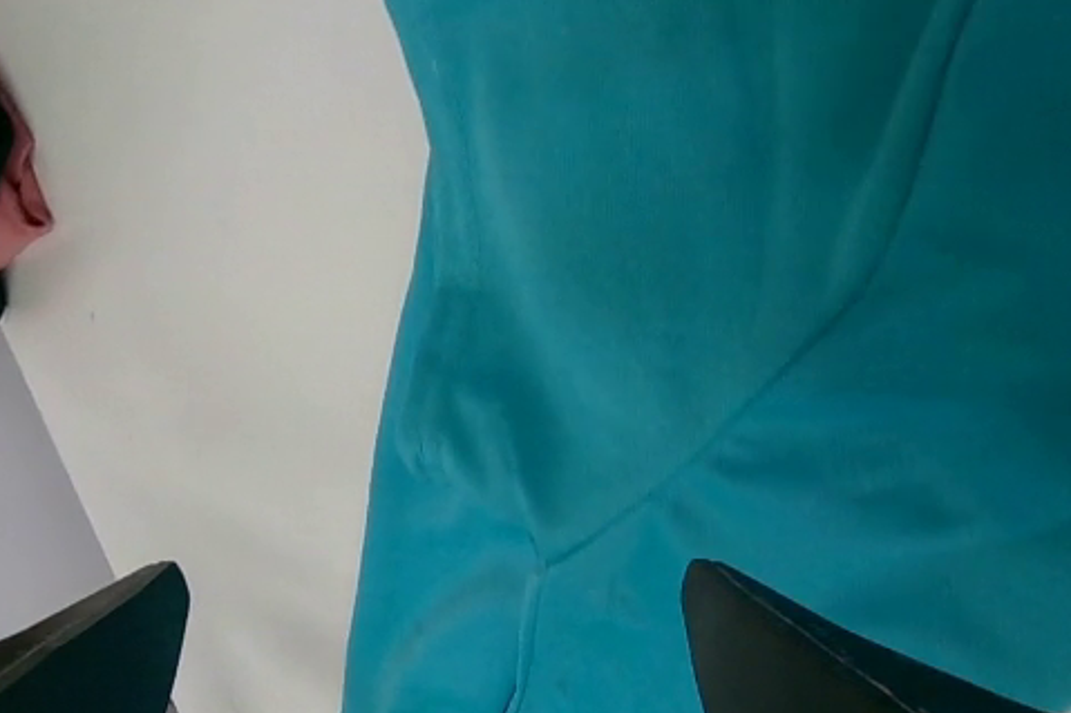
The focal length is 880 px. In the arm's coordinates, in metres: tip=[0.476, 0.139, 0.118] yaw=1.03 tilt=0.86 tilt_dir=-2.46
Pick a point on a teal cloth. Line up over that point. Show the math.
Teal cloth: pixel (781, 296)
Spot straight below the gripper: (728, 397)
Gap right in the picture ≈ 0.006 m
Gap up in the picture ≈ 0.026 m
Picture right, in the arm's axes = (cos(yaw), sin(yaw)) = (cos(1.03), sin(1.03)) = (0.515, 0.857)
Picture up, in the arm's axes = (-sin(yaw), cos(yaw)) = (-0.857, 0.515)
Move = gap right * picture right + gap up * picture up = 0.006 * (0.515, 0.857) + 0.026 * (-0.857, 0.515) = (-0.019, 0.019) m
New position = tip + move = (0.476, 0.139) + (-0.019, 0.019) = (0.457, 0.158) m
Length of the move = sqrt((-0.019)^2 + 0.019^2) = 0.027 m
Lined up already (within 0.02 m)? 0.027 >= 0.02, so no
